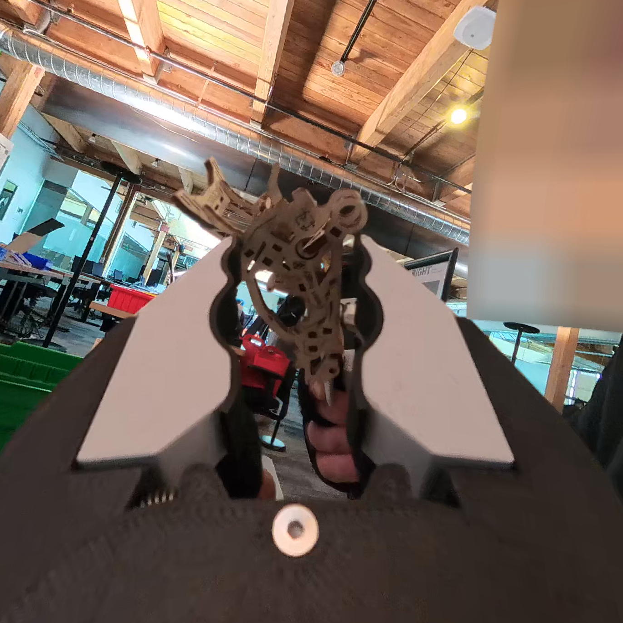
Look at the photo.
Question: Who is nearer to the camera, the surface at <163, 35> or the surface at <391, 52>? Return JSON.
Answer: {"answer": "surface at <391, 52>"}

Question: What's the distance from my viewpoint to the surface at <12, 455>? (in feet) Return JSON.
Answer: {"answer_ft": 0.2}

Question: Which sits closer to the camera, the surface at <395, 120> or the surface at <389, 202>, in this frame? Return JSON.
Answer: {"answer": "surface at <395, 120>"}

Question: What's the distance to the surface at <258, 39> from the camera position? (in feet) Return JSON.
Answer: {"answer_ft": 10.7}

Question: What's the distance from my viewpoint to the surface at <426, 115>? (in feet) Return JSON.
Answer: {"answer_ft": 11.9}

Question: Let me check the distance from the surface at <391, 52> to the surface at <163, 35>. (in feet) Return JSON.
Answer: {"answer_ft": 8.0}

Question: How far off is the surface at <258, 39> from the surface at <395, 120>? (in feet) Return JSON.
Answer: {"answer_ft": 5.0}

